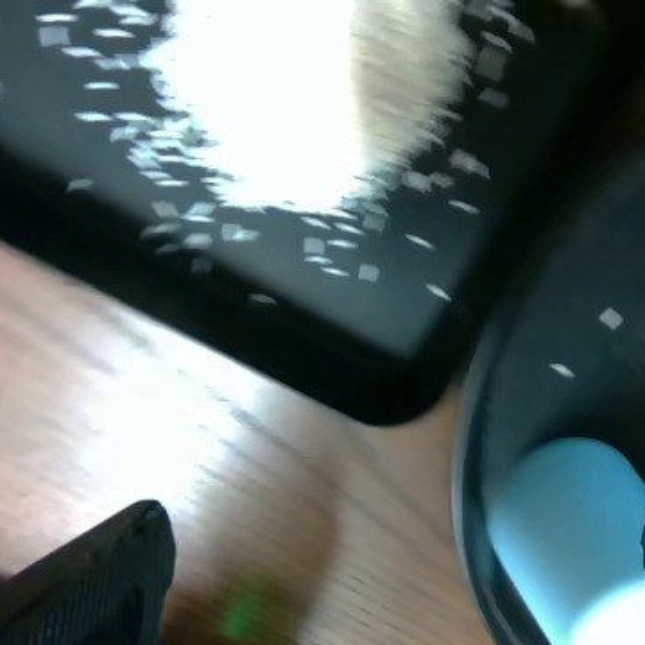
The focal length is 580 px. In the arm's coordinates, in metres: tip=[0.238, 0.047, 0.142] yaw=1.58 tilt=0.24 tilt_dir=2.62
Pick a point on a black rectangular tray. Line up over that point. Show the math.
Black rectangular tray: at (364, 341)
Going straight down, the gripper lands at: (364, 314)
Error right in the picture ≈ 0.000 m
Error up in the picture ≈ -0.011 m
Picture right, in the arm's axes = (cos(yaw), sin(yaw)) = (cos(1.58), sin(1.58)) = (-0.009, 1.000)
Picture up, in the arm's axes = (-sin(yaw), cos(yaw)) = (-1.000, -0.009)
Move = error right × picture right + error up × picture up = 0.000 × (-0.009, 1.000) + (-0.011) × (-1.000, -0.009) = (0.011, 0.000) m
New position = tip + move = (0.238, 0.047) + (0.011, 0.000) = (0.249, 0.047) m
Distance to move = √(0.011² + 0.000²) = 0.011 m
Lined up before the move (within 0.02 m)? 0.011 < 0.02, so yes
